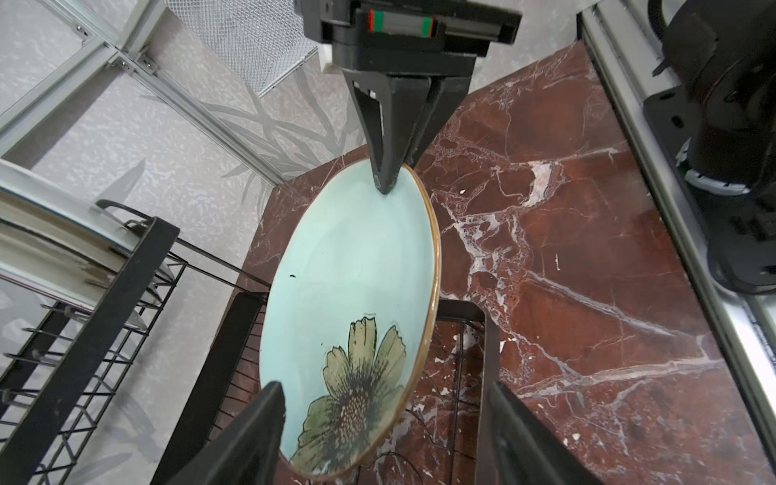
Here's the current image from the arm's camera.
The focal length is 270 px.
- In the camera image, which side of the hand is the pale teal plate at (354, 295) on: right or left?
- left
- Is the dish rack at (66, 372) at a distance of at most 300mm from the gripper's fingertips, in a straight line?
- yes
- To head to the pale teal plate at (354, 295), should the dish rack at (66, 372) move down or up in the image?
- up
